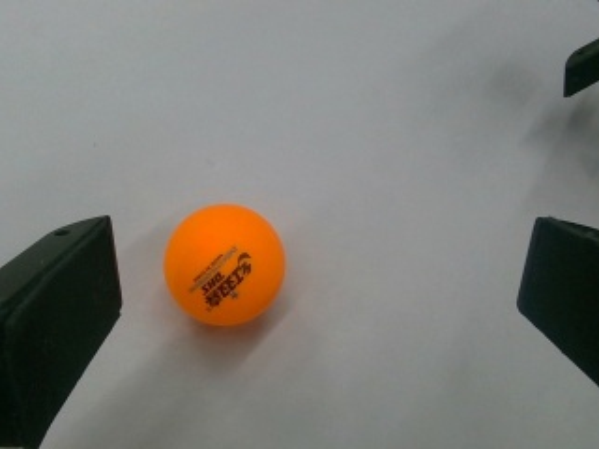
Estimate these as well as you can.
Input: What is the depth value of pixel (40, 373)?
A: 6.2 cm
B: 9.1 cm
Output: A
Input: Does the camera see pixel (390, 350) from a shorter distance than pixel (553, 229)?
A: Yes
B: No
Output: B
Input: Determine the distance from pixel (40, 373) to pixel (553, 229).
A: 13.9 cm
B: 9.9 cm
C: 19.6 cm
Output: B
